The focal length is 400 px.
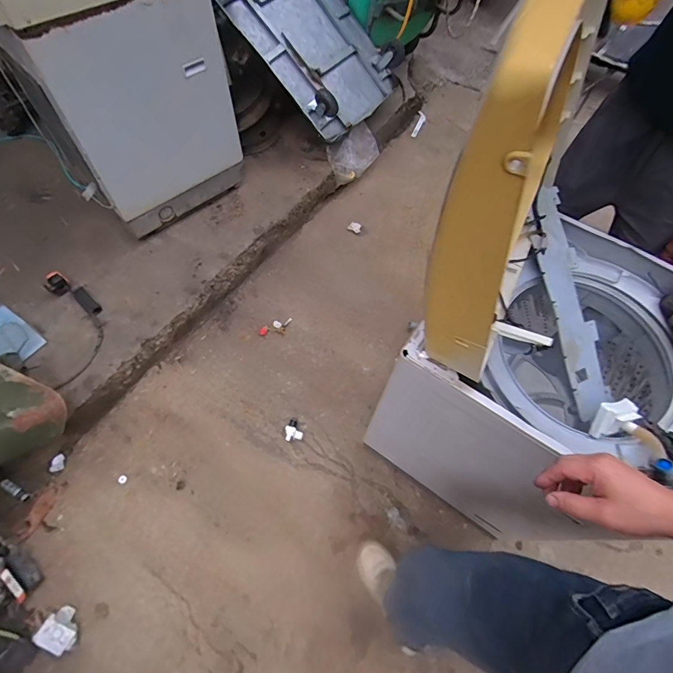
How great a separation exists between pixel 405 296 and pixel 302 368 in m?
0.590

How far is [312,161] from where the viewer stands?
1968 mm

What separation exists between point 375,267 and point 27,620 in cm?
163.9

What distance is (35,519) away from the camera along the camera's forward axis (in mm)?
1242

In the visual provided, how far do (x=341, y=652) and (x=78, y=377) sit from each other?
114.7cm

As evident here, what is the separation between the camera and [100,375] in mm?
1334

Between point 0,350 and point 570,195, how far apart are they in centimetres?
189.2

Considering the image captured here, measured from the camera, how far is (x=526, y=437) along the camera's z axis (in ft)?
2.242

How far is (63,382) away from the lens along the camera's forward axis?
135.0cm

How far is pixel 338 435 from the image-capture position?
144.5 centimetres

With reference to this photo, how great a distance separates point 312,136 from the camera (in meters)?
2.033

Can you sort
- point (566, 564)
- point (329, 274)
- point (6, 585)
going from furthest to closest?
point (329, 274), point (566, 564), point (6, 585)

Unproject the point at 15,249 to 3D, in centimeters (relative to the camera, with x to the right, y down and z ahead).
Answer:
(-131.0, -35.6, 160.9)

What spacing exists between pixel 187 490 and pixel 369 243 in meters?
1.257

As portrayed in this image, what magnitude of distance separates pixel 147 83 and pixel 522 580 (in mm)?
1613

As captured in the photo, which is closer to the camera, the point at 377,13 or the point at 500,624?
the point at 500,624

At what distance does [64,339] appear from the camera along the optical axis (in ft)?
4.644

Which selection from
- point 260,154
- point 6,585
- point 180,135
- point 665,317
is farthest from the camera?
point 260,154

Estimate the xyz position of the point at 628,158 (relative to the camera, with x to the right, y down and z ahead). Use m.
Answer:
(0.723, -0.445, 0.981)

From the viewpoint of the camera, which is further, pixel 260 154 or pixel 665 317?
pixel 260 154

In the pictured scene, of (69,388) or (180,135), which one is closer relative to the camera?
(69,388)

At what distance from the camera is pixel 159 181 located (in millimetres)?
1508

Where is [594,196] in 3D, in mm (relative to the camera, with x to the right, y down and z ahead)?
(719, -394, 1108)
